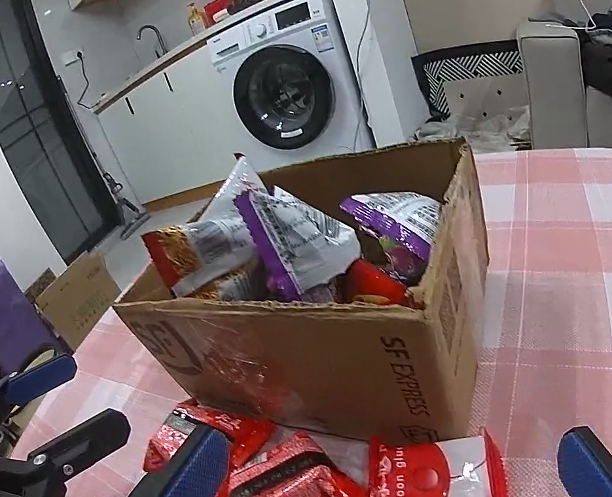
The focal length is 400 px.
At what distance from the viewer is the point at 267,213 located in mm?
219

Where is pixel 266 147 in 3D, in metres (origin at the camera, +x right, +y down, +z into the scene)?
(-0.280, -0.673, 2.603)

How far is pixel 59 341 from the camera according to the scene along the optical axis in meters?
1.556

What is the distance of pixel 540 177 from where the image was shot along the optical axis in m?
0.442

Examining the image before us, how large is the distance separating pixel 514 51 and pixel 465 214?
2496mm

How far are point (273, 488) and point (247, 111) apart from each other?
2.449 meters

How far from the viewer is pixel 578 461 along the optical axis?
76 millimetres

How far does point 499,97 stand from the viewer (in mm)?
2275

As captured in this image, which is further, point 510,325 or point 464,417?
point 510,325

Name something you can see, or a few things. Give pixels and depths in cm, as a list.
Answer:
- red-and-white gum pack (440, 494): 16.4 cm

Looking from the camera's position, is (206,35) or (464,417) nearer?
(464,417)

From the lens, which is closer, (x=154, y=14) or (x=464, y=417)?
(x=464, y=417)

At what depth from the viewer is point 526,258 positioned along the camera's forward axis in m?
0.324

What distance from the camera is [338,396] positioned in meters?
0.206

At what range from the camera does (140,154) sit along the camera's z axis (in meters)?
3.218

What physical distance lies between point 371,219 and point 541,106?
1.512 m

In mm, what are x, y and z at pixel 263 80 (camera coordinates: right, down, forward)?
(-302, -1046, 2341)

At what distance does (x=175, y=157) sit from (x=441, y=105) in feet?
6.650
